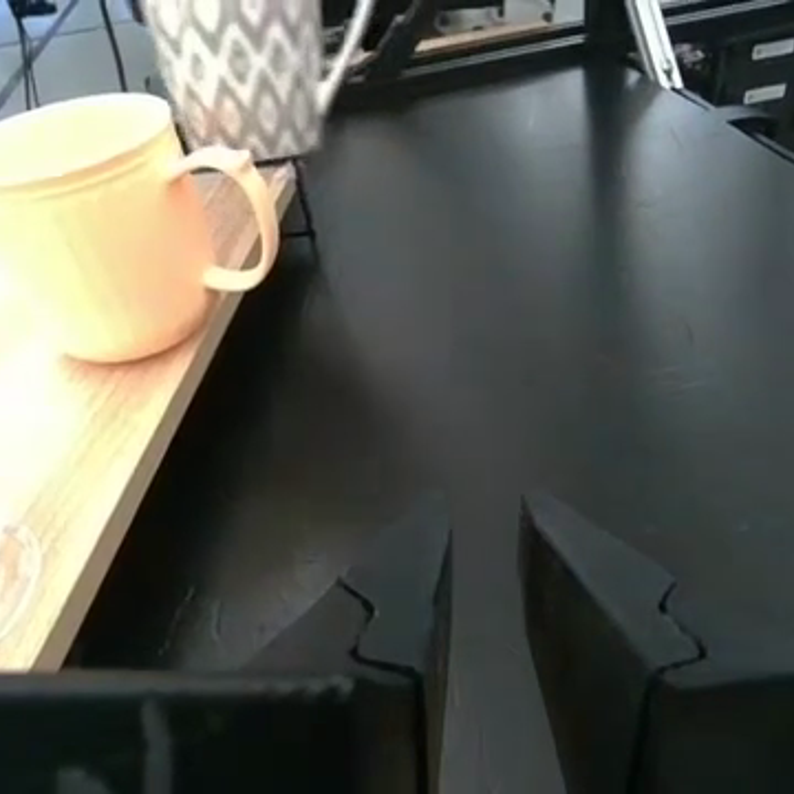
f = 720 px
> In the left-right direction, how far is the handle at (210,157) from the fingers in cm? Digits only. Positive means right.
-8.9
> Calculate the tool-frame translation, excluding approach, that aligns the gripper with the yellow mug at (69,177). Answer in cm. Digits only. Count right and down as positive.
(-13.2, -4.5)
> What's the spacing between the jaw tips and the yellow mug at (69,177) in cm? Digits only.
21.4
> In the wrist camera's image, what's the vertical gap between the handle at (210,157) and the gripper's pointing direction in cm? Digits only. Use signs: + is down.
-5.1
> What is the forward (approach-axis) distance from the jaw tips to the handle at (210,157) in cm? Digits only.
18.6
